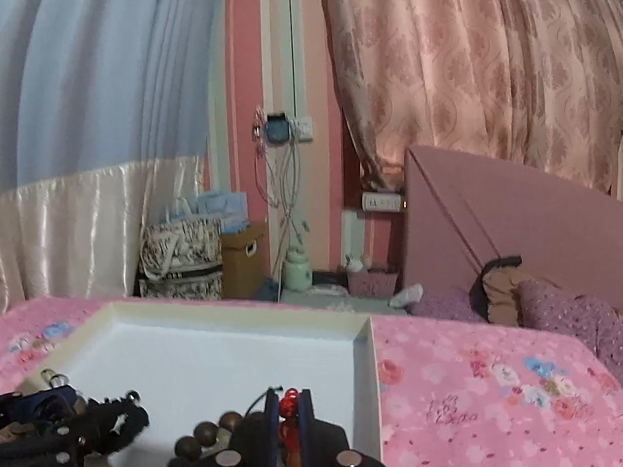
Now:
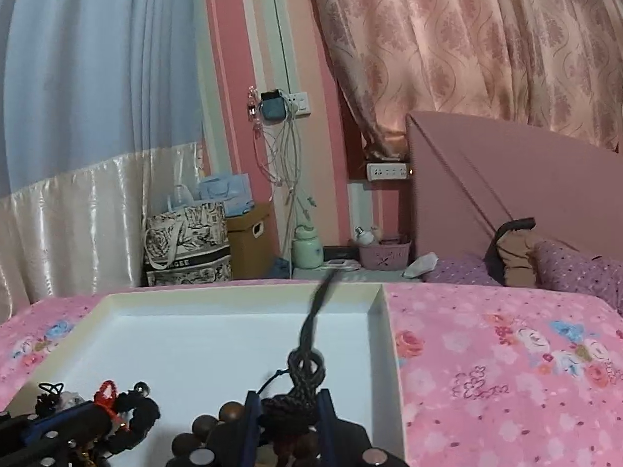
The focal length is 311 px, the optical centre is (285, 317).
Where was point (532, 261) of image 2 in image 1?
[515, 298]
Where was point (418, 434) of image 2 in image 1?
[393, 452]
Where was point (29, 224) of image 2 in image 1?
[32, 220]
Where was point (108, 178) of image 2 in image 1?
[113, 184]
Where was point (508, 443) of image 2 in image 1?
[474, 464]
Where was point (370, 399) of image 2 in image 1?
[352, 419]
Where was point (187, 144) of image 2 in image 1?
[190, 158]
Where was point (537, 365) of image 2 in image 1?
[505, 397]
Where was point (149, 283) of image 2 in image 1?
[141, 292]
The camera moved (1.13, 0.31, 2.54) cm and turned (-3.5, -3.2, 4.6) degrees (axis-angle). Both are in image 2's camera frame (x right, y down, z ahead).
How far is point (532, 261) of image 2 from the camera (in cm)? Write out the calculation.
Same point in image 1: (515, 298)
Lens distortion: too large to triangulate
Estimated depth ≈ 74.8 cm
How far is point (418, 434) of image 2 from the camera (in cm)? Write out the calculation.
Same point in image 1: (393, 452)
Lens distortion: too large to triangulate
Estimated depth ≈ 18.1 cm
